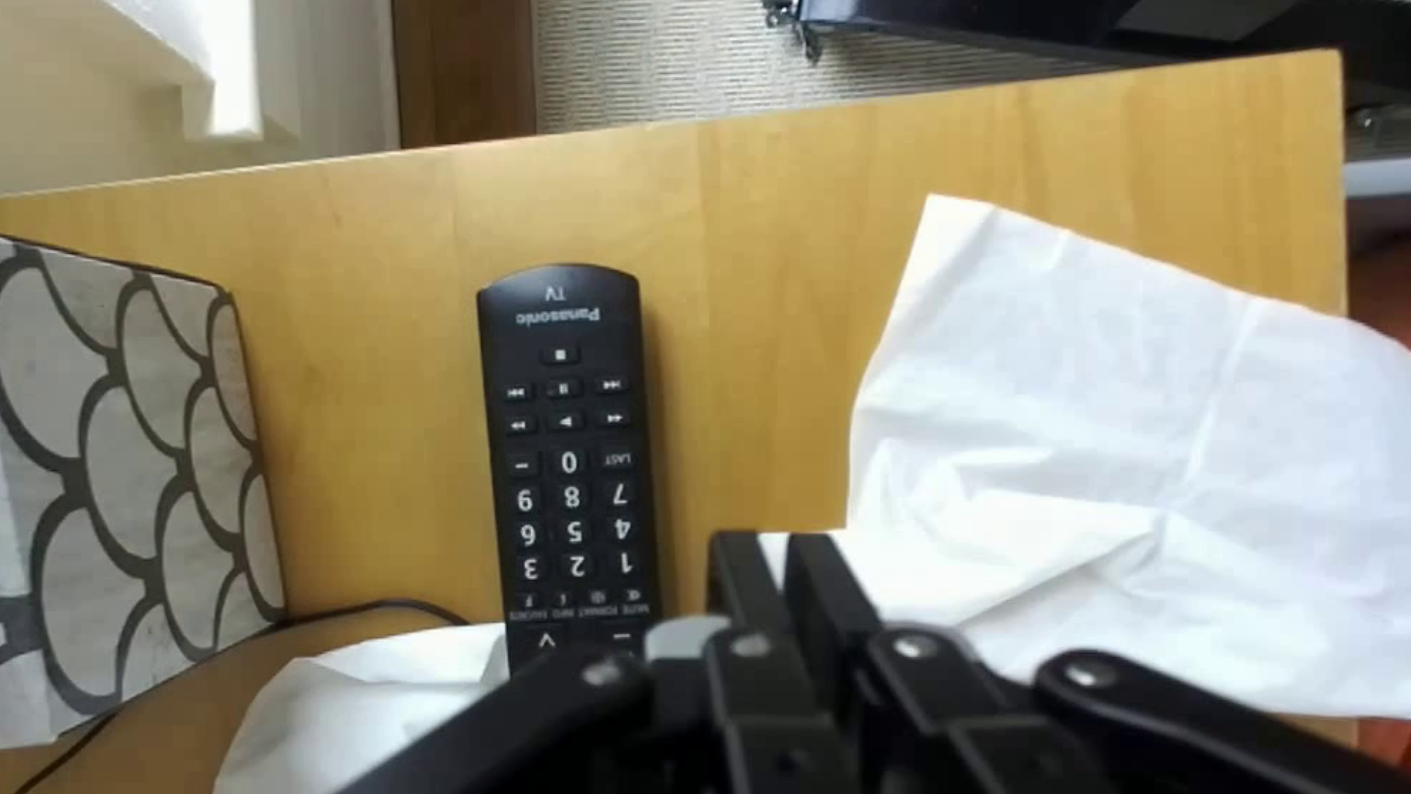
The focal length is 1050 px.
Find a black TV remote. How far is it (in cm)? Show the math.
Location: (562, 312)
Edge pixels: (491, 471), (649, 457)
Apparent size = sqrt((649 - 491)^2 + (471 - 457)^2) = 159 px
Physical size: about 4.9 cm
Distance = focal length * physical size / apparent size = 1050 * 4.9 / 159 = 32.4 cm
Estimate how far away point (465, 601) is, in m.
0.350
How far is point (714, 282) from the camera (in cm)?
33.3
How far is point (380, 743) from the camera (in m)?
0.337
